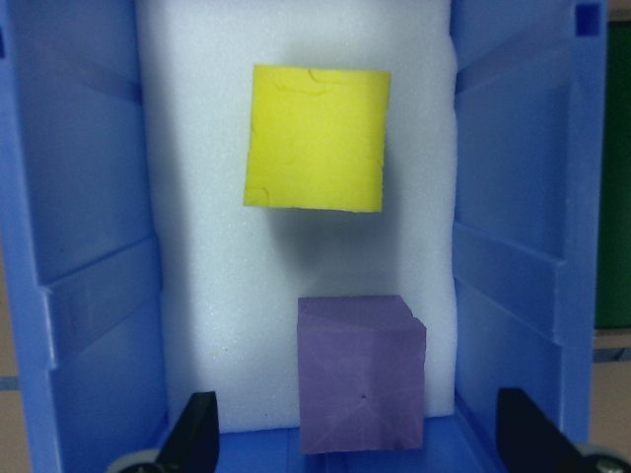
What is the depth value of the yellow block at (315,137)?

The depth is 7.6 inches.

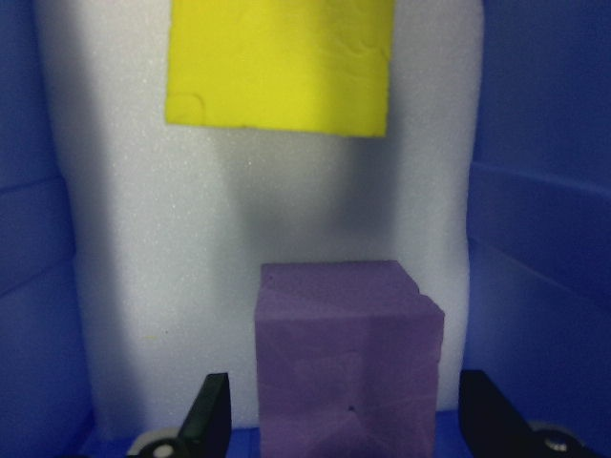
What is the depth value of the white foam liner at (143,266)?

The depth is 7.4 inches.

